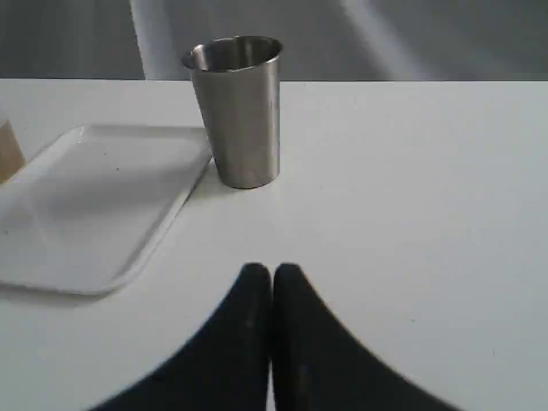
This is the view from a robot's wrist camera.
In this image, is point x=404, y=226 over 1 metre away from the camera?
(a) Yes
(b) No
(b)
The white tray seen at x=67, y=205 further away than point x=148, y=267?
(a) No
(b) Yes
(b)
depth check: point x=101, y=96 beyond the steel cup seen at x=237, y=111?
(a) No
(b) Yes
(b)
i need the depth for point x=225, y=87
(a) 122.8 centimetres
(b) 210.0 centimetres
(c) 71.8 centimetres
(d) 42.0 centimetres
(d)
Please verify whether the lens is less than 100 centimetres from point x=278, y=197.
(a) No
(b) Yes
(b)
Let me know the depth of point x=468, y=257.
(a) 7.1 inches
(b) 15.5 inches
(b)
